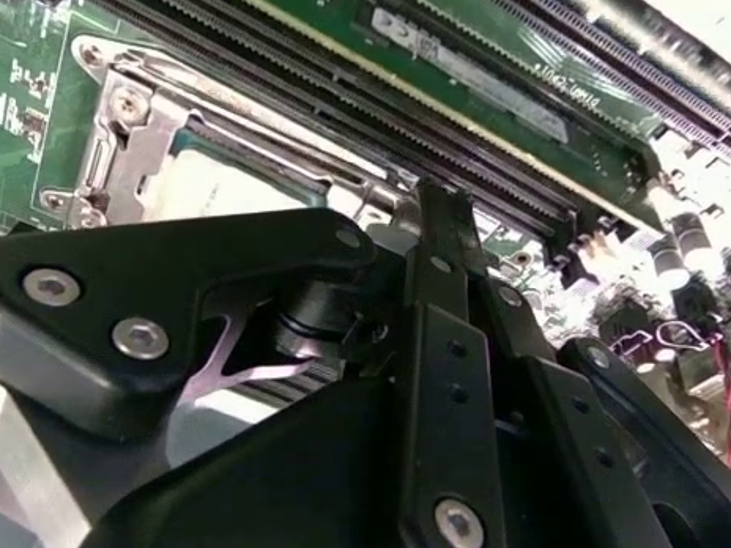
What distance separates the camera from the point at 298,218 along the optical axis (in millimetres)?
111

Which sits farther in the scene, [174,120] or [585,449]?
[174,120]

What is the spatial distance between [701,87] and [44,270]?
3.06 inches

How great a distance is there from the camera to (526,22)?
123mm

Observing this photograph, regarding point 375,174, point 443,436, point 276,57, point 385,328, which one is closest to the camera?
point 443,436

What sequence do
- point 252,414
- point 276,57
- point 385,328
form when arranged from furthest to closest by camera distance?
1. point 252,414
2. point 276,57
3. point 385,328

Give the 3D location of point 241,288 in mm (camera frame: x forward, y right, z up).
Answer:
(94, -18, -2)

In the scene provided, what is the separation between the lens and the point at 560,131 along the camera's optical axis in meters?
0.13

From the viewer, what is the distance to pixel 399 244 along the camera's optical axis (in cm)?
13.2

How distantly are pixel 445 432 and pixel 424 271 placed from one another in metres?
0.04

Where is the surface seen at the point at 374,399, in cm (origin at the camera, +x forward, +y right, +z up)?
(8.5, 0.1, -1.7)

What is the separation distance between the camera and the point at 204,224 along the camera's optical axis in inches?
3.83

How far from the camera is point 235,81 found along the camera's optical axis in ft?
0.48

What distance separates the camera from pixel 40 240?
0.08 m

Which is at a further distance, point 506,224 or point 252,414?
point 252,414

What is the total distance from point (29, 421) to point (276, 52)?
0.319 feet

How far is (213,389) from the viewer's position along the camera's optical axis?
0.10 metres

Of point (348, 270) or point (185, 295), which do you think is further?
point (348, 270)

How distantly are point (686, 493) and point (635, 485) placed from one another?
2.3cm

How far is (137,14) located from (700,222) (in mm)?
149

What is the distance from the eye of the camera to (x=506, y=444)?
90mm

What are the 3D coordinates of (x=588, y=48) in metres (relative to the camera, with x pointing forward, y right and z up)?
(0.124, 0.046, 0.046)

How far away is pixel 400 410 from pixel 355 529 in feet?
0.05
